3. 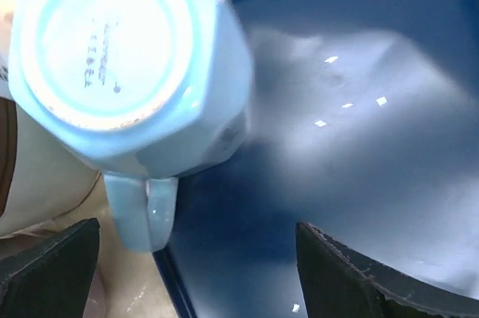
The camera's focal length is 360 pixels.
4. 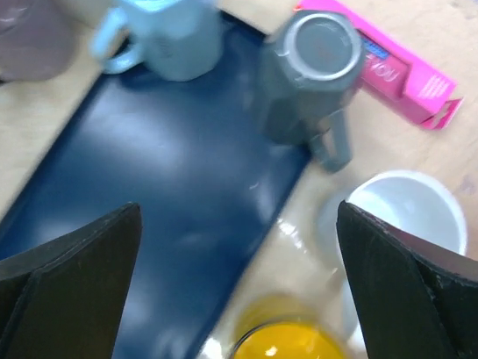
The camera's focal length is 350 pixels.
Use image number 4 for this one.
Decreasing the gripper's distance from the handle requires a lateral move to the left.
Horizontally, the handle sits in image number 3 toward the left.
